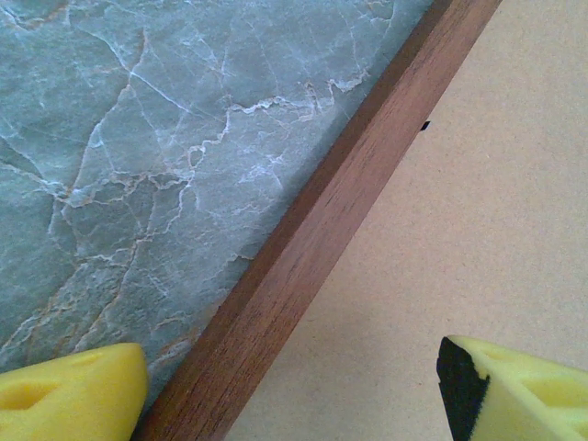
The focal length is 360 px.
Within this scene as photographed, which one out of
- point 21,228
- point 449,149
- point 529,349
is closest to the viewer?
point 21,228

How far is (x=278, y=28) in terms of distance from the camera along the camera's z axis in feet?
0.343

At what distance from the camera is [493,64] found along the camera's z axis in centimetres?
14.1

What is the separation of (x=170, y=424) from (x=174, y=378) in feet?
0.041

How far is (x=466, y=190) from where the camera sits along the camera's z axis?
13.6 centimetres

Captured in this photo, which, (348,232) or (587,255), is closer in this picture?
(348,232)

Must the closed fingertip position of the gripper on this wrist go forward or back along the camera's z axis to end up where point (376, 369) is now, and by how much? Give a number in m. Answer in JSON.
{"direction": "forward", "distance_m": 0.029}

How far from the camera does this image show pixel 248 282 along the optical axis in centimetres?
9.6

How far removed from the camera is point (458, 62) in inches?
4.50

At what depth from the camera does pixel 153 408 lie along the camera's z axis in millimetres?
92

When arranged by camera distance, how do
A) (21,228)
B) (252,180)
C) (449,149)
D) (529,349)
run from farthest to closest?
(529,349)
(449,149)
(252,180)
(21,228)

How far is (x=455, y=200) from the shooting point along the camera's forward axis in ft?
0.440

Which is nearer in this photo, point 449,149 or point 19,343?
point 19,343

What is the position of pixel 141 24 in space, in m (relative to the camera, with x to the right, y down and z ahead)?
(-0.037, -0.049, 0.090)

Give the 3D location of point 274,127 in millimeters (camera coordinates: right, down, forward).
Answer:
(-4, -27, 105)

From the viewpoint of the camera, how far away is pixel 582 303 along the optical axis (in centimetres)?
16.8

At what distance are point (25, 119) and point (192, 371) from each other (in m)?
0.070

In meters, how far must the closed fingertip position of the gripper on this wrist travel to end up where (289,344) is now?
0.014

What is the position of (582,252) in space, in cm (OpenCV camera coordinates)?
(13.7, 1.4, 16.7)

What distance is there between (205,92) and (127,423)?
0.274 ft

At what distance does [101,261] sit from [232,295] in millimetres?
34

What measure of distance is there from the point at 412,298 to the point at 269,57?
0.303 feet

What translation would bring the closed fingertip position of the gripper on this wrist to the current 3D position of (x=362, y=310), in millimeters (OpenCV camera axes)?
(23, -6, 25)

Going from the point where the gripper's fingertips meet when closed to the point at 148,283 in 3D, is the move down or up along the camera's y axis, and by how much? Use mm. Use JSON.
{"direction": "up", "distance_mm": 19}

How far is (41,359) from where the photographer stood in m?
0.084

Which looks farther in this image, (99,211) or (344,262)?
(344,262)

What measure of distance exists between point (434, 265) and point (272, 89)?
8.3cm
